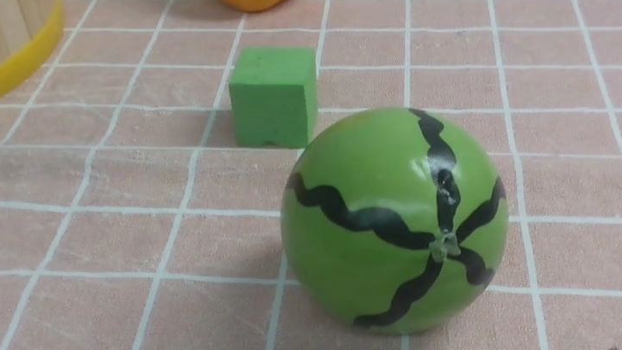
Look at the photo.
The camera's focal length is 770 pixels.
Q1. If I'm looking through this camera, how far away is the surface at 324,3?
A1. 19.2 inches

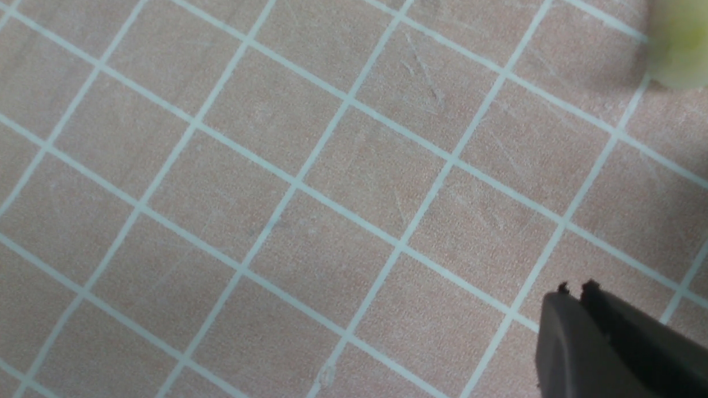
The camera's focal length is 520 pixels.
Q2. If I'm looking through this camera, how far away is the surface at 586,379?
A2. 3.0 inches

